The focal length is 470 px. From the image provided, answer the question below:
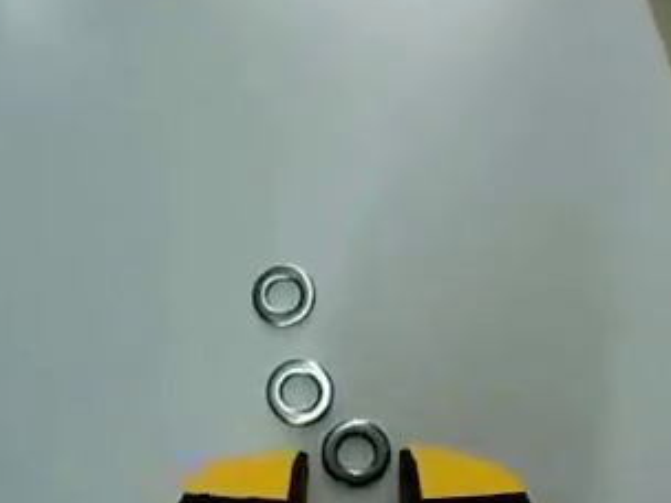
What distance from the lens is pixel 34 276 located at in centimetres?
15.4

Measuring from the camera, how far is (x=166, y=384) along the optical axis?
0.14 m

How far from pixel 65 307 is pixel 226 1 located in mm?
162

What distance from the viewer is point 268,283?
5.83 inches

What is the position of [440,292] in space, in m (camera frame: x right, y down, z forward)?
(0.033, 0.013, 0.144)

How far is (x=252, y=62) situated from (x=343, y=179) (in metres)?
0.07

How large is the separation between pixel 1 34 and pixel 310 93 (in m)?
0.23

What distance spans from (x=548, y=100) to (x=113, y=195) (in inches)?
7.00

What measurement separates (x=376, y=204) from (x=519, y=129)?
0.215 ft

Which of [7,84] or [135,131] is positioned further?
[7,84]

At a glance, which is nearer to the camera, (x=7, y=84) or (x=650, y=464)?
(x=650, y=464)

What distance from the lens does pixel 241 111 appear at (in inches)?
6.94

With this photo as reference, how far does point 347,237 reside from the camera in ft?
0.50

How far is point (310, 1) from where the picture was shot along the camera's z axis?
201 mm

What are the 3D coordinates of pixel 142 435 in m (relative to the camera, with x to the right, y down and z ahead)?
(-0.061, 0.058, 0.131)

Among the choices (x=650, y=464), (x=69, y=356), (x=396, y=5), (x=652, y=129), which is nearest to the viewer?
(x=650, y=464)

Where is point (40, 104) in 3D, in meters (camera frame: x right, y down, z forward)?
(-0.146, -0.072, 0.190)

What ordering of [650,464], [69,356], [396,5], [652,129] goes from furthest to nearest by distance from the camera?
1. [396,5]
2. [652,129]
3. [69,356]
4. [650,464]

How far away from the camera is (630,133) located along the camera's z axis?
0.16 meters

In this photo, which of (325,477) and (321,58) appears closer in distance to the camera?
(325,477)

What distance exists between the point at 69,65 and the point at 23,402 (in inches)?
6.48

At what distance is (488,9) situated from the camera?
194mm

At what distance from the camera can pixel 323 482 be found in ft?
0.41
